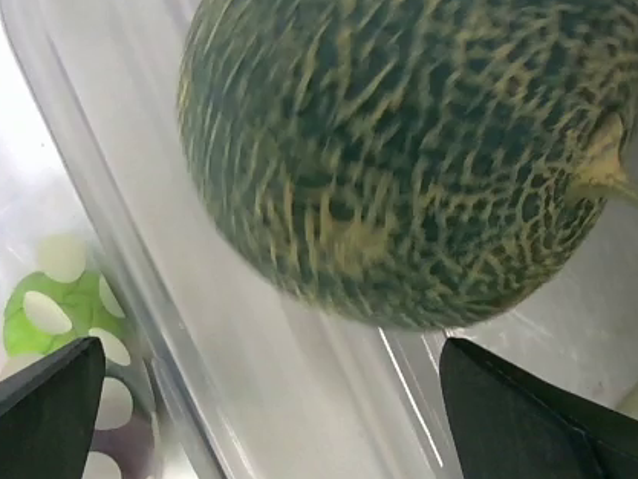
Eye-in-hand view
[request] For the spot at pixel (x=42, y=166) and the spot at pixel (x=421, y=115), which is farther from the camera?
[reply] The spot at pixel (x=42, y=166)
[request] What is the depth value of the spot at pixel (x=43, y=48)? Answer in millimeters.
[reply] 329 millimeters
[request] how far away is the spot at pixel (x=22, y=63) from the camera in this shot
Answer in millimeters.
[reply] 343 millimeters
[request] Which one is more in the foreground, the spot at pixel (x=52, y=387) or the spot at pixel (x=263, y=459)?
[reply] The spot at pixel (x=52, y=387)
